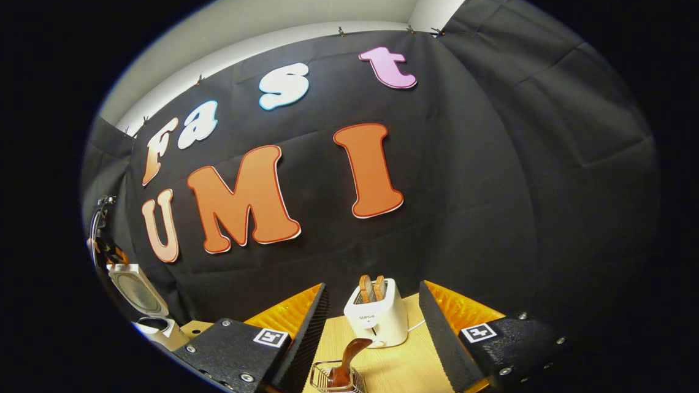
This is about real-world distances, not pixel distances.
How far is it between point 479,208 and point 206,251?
882mm

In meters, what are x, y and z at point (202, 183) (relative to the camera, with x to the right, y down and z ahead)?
(-0.484, -0.048, 0.501)

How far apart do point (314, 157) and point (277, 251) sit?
0.33m

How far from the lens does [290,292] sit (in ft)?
1.75

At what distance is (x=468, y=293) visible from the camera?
0.50 meters

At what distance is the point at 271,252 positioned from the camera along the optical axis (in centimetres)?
52.0

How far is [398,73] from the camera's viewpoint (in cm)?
61.8

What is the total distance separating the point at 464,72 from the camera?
52.4 cm

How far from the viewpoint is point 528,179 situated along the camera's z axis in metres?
0.41

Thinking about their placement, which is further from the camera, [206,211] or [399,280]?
[399,280]

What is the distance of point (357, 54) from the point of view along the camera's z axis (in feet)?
2.04

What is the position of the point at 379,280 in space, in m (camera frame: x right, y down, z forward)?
(0.077, 0.260, 0.483)

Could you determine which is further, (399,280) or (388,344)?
(399,280)

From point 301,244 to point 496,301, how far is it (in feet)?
2.22

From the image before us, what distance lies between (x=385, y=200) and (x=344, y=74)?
55.0 centimetres

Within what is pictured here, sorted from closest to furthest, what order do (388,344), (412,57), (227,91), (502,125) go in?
1. (388,344)
2. (502,125)
3. (227,91)
4. (412,57)

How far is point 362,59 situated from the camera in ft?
2.02

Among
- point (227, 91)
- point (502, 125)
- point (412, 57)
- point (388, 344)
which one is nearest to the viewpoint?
point (388, 344)

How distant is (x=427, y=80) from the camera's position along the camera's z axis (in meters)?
0.61

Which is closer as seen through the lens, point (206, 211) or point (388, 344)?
point (388, 344)

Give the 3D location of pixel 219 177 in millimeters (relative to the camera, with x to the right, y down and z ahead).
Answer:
(-405, -67, 507)

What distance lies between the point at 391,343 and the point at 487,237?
437mm

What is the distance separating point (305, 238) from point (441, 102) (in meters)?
0.71
